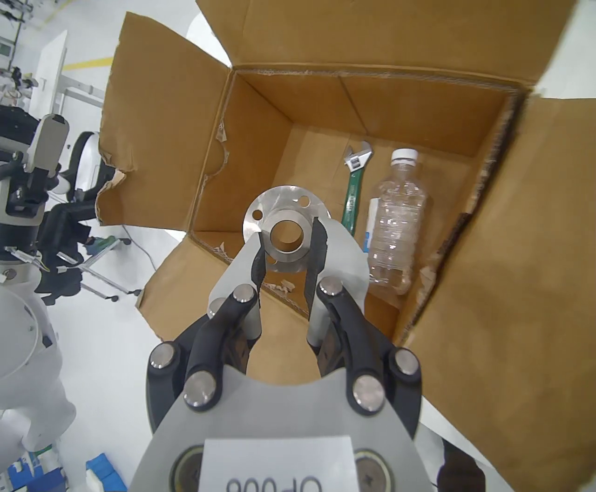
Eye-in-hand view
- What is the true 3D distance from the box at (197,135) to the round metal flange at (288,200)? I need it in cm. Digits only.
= 23.3
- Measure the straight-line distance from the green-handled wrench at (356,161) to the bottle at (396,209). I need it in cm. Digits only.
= 11.4
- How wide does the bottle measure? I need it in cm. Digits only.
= 6.3
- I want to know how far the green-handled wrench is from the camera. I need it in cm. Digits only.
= 34.6
